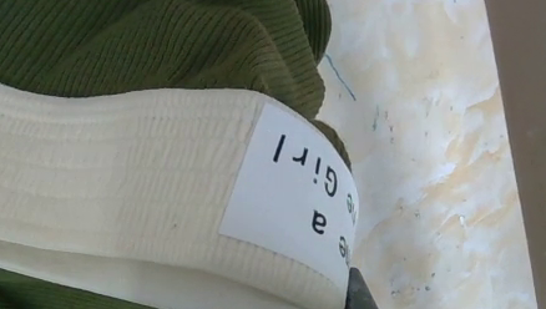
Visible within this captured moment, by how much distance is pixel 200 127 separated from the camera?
10.3 centimetres

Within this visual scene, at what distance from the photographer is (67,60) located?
125 mm

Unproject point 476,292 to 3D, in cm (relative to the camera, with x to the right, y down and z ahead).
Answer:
(11.3, 7.6, 28.3)

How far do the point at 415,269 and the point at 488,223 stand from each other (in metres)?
0.051

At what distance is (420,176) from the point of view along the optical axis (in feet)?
0.829

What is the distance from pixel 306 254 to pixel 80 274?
4.8cm

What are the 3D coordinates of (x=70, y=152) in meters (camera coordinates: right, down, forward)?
(-0.040, 0.000, 0.114)

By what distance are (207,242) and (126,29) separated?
56 millimetres

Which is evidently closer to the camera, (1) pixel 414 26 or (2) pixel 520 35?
(2) pixel 520 35

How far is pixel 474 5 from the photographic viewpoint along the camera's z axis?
247 mm

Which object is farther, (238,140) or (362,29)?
(362,29)

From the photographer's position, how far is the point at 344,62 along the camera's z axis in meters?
0.227

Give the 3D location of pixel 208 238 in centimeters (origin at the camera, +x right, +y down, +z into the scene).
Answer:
(-1.1, 1.4, 9.3)

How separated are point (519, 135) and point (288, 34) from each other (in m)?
0.066

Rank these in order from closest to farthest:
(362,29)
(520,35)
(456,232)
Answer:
(520,35)
(362,29)
(456,232)

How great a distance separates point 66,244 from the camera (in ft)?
0.362

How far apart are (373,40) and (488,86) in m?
0.071

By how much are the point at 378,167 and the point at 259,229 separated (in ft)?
0.520

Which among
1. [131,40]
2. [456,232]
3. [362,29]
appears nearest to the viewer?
[131,40]

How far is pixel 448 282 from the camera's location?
273 millimetres

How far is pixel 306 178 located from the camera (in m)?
0.098

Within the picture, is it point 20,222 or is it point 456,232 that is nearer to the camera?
point 20,222

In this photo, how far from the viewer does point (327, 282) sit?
0.300 feet
